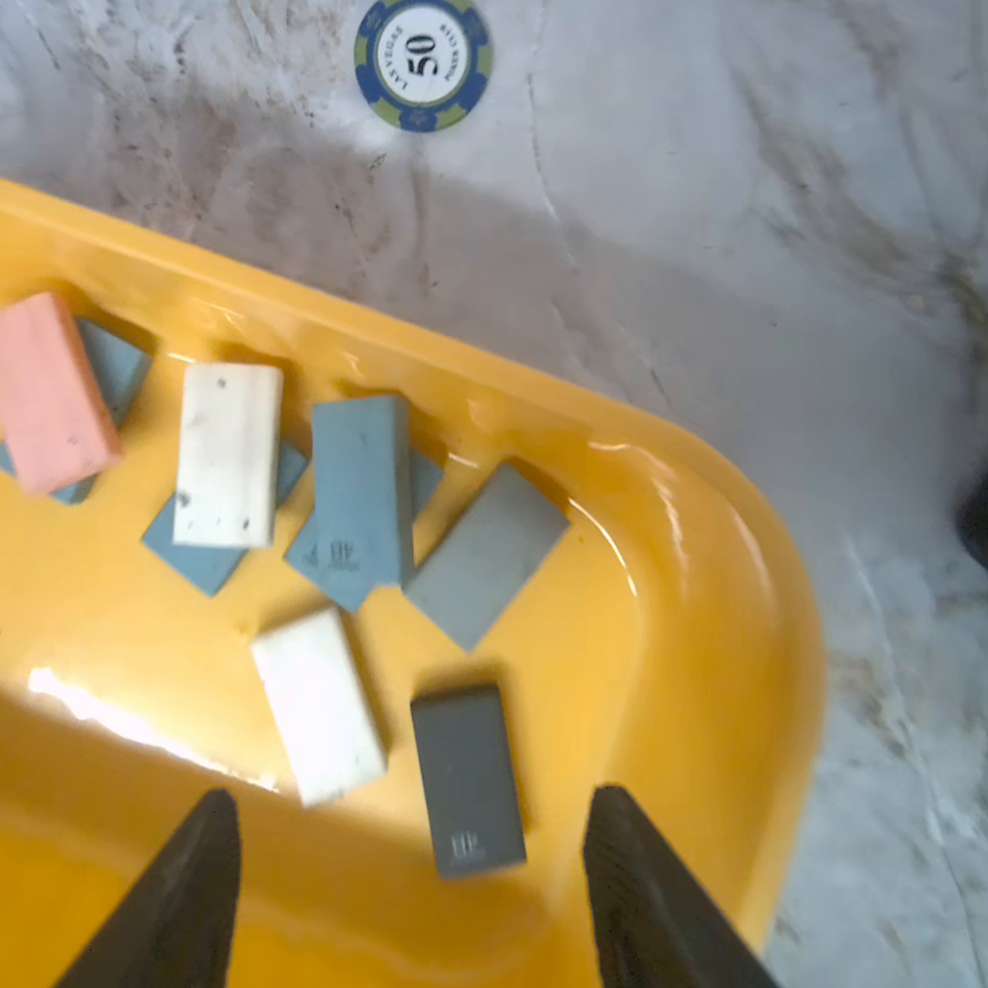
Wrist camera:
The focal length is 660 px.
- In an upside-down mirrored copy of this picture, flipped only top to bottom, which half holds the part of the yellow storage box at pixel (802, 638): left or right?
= right
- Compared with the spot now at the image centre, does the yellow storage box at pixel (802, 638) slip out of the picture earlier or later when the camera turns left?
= earlier
